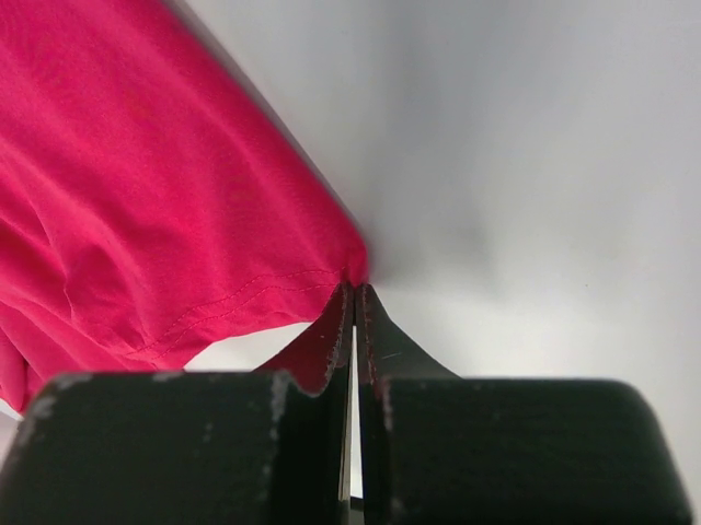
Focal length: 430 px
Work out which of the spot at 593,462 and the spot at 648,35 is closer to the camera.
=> The spot at 593,462 is closer to the camera.
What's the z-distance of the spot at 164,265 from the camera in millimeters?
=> 171 millimetres.
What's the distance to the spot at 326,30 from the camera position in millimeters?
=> I'd estimate 118 millimetres.
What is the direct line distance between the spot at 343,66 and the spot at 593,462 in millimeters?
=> Roughly 120 millimetres in a straight line.
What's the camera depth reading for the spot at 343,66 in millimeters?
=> Somewhere near 123 millimetres.
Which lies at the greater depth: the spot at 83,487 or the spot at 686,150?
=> The spot at 686,150, it's more distant.
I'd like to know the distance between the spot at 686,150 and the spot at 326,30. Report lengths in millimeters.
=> roughly 105 millimetres
